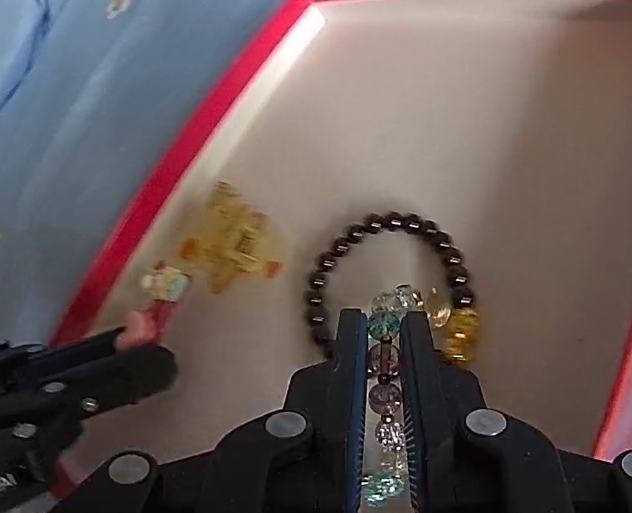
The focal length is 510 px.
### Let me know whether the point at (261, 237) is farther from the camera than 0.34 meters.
No.

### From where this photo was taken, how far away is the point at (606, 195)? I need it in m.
Approx. 0.150 meters.

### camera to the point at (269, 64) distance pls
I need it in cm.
Approx. 26.9 centimeters.

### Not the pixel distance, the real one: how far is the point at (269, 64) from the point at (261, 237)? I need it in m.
Approx. 0.119 meters.

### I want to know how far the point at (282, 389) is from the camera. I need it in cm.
Approx. 17.8 centimeters.

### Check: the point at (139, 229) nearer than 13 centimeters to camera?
No.

